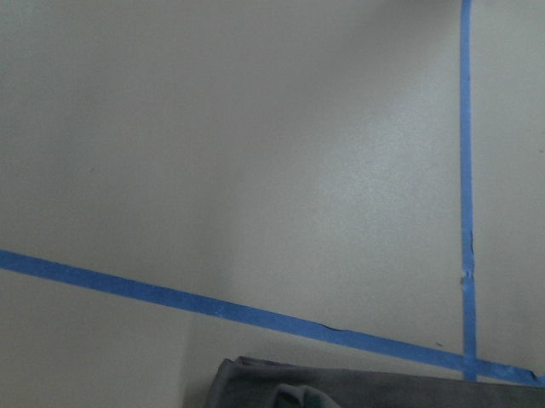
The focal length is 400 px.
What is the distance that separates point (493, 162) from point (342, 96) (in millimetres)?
136

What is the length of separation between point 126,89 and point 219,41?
0.272 feet

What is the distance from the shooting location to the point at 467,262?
28.7 cm

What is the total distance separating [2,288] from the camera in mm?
218

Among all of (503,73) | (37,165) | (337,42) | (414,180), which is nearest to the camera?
(37,165)

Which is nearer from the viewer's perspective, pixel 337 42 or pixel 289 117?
pixel 289 117

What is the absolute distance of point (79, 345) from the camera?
0.708 ft

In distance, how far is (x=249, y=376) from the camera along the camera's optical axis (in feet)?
0.74

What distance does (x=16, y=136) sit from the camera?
24.9cm

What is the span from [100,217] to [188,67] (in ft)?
0.42

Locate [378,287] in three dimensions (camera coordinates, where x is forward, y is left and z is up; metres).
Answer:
(0.265, -0.070, -0.054)

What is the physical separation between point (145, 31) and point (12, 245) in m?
0.18

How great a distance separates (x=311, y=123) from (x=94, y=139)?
0.499 ft

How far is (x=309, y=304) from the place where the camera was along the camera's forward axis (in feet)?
0.82

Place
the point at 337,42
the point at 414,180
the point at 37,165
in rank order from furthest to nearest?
the point at 337,42, the point at 414,180, the point at 37,165

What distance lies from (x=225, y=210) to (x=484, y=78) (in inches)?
10.61

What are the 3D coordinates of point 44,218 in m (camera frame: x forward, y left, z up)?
(0.235, 0.136, -0.007)

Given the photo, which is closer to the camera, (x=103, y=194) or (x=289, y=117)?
(x=103, y=194)

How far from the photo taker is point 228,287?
24.4cm

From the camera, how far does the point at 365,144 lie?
0.997 ft

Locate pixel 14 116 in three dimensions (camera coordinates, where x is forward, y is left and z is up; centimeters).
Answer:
(25.3, 16.6, 5.8)

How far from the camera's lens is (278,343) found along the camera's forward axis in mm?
238
